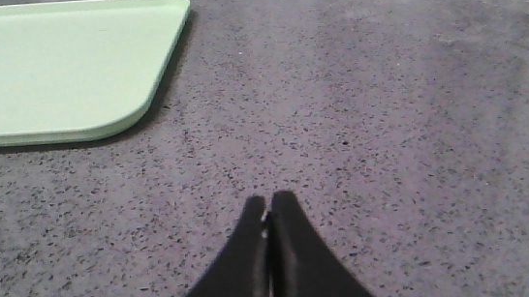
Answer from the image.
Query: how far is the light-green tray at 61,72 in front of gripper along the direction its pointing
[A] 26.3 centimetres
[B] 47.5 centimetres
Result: A
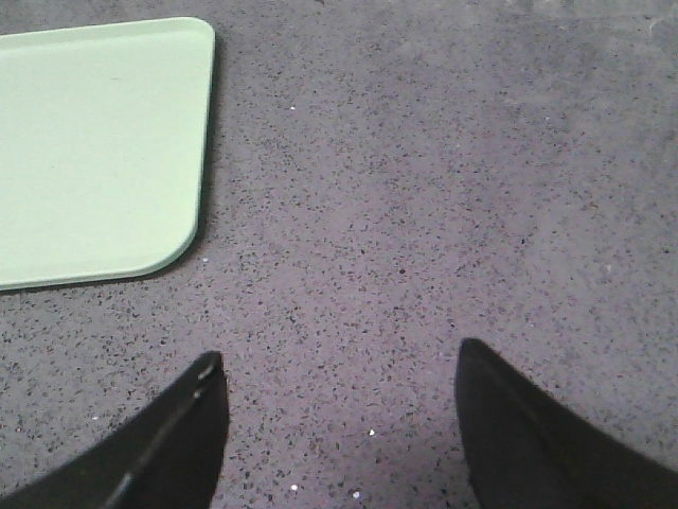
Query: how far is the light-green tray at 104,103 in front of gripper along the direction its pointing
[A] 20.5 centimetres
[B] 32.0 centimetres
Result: B
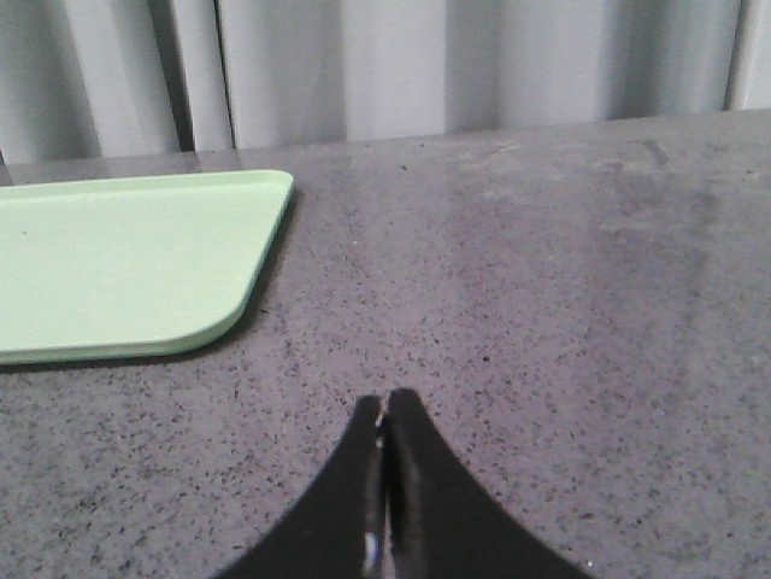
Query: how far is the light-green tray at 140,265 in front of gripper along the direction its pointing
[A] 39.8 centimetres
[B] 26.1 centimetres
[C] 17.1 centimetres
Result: B
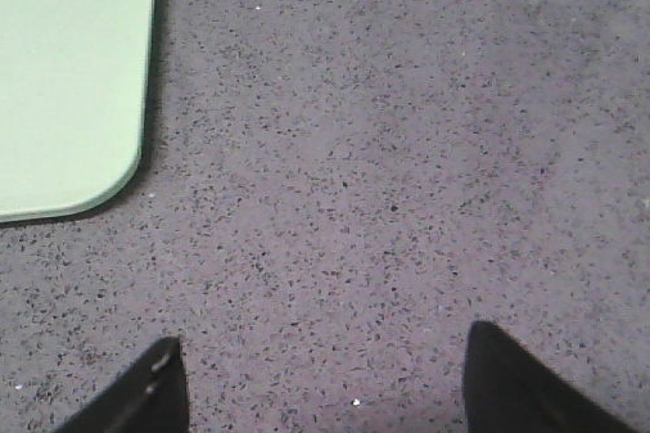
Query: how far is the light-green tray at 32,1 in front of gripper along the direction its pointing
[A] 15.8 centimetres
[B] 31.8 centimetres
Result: B
